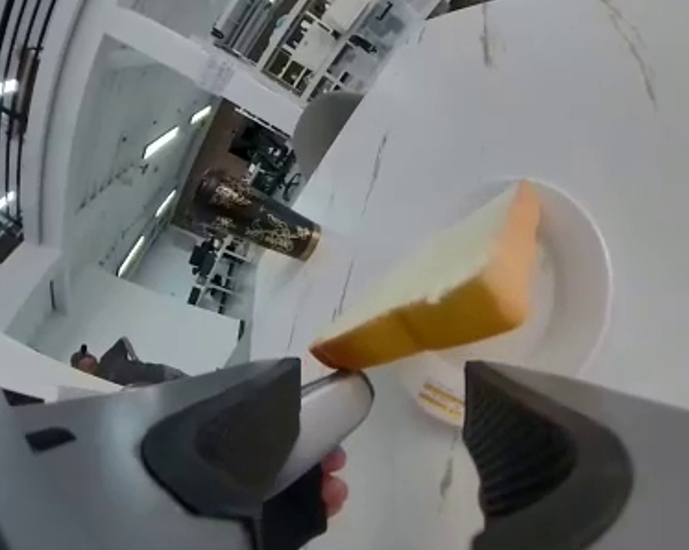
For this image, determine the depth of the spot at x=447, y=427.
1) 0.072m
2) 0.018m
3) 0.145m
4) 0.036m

3) 0.145m

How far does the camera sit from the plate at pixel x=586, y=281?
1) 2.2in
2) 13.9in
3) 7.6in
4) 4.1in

4) 4.1in

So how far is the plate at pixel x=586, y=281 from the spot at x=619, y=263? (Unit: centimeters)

1.8cm

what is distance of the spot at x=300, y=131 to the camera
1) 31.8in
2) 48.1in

1) 31.8in

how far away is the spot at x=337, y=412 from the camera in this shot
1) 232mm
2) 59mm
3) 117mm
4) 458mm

3) 117mm

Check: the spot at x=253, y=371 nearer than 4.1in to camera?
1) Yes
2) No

1) Yes

